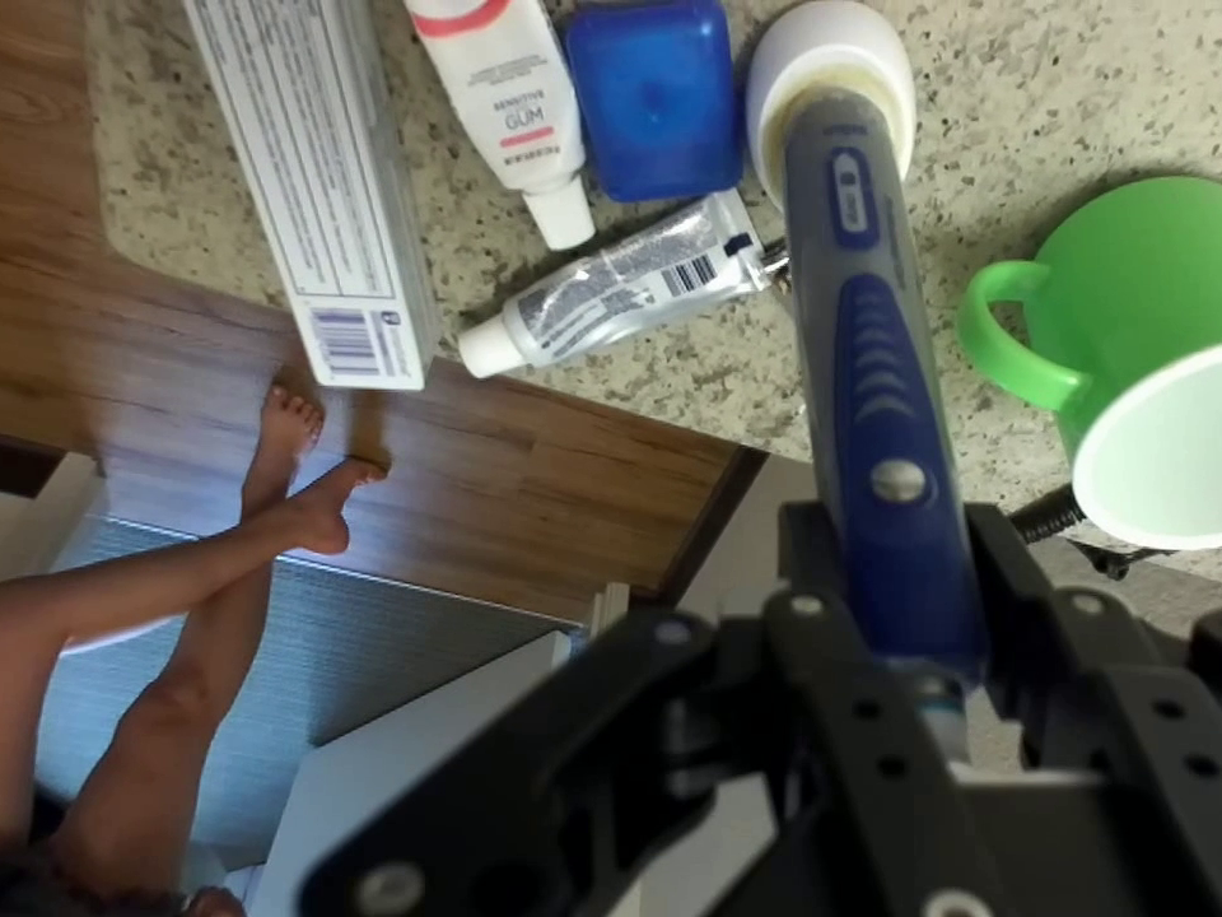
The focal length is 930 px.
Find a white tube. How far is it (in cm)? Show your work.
Position in the image: (486, 36)
Edges: (468, 134), (571, 83)
Size in pixels = √((571 - 468)² + (134 - 83)²) = 115 px
Real size ≈ 3.2 cm
Depth = focal length × real size / size in pixels = 930 × 3.2 / 115 = 25.9 cm
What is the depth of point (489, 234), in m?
0.293
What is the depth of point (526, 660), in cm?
211.2
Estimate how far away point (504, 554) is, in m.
1.908
